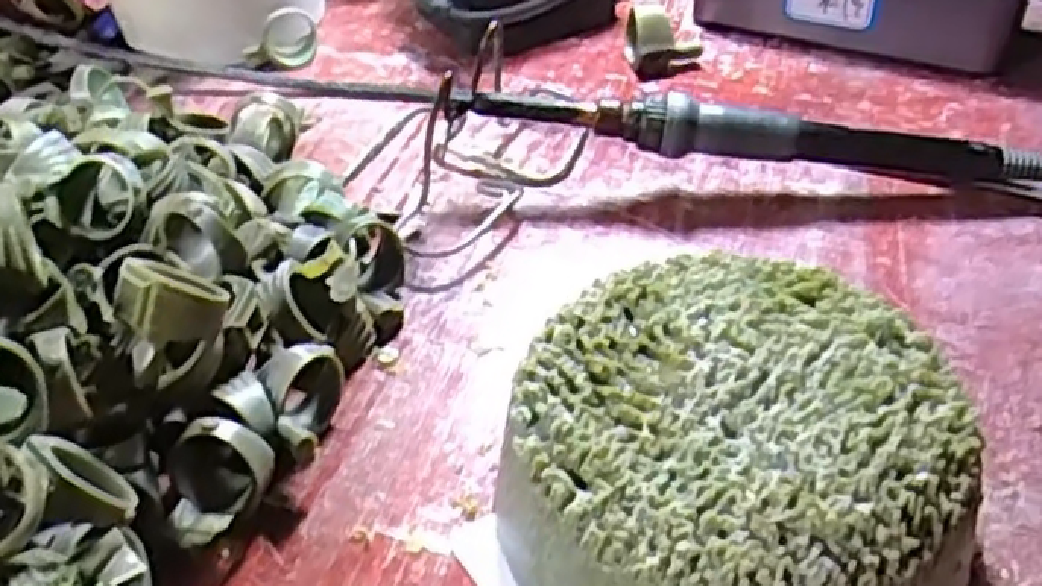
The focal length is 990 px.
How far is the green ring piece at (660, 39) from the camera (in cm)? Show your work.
Edge pixels: (654, 4), (654, 80)
Physical span: about 3.2 cm
Span in the image = 80 - 4 = 76 px
Depth = focal length * physical span / span in the image = 990 * 3.2 / 76 = 41.7 cm
